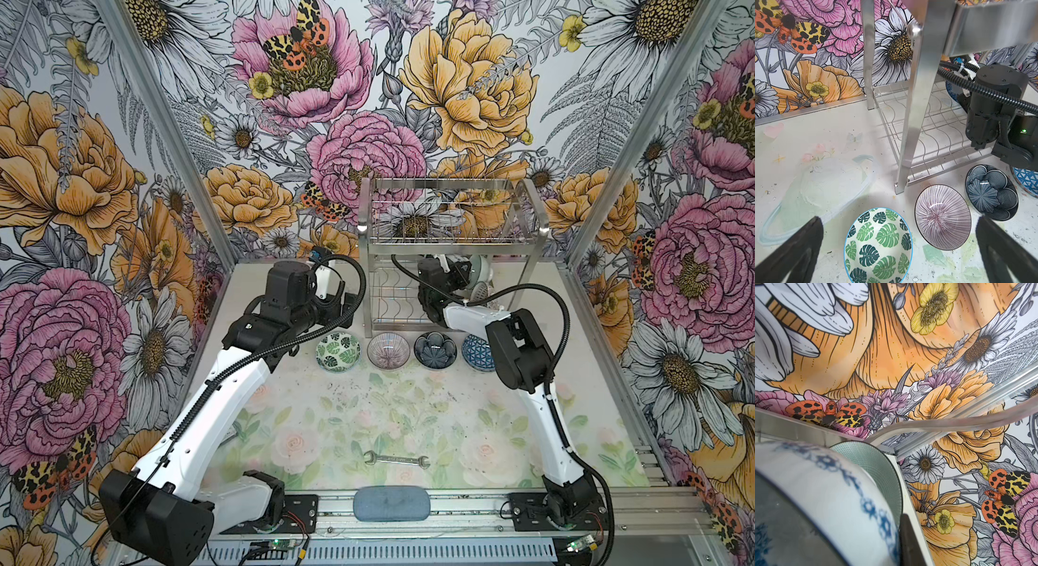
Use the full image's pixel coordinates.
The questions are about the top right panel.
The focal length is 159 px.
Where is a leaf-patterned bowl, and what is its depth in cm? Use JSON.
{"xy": [878, 244], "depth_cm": 32.5}
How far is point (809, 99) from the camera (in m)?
0.505
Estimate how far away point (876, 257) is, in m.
0.314
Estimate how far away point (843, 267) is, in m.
0.309
